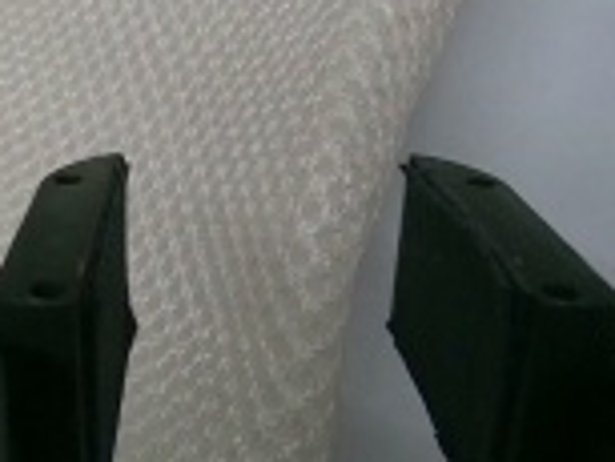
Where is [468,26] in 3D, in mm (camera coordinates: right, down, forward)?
(30, -40, 173)

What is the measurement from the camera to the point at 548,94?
16.6 cm

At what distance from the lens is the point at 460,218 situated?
0.292 feet

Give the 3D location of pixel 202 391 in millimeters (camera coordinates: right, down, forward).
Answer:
(-14, 21, 115)

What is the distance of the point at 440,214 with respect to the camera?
0.093 meters

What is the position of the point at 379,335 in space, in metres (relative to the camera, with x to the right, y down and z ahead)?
(0.011, 0.016, 0.142)

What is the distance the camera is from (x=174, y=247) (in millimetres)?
135

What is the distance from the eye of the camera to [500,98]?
0.545 ft

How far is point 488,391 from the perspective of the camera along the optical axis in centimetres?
8.1

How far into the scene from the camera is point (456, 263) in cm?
8.9

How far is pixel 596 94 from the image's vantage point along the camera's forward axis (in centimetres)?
16.6

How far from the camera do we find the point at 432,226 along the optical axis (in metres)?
0.095
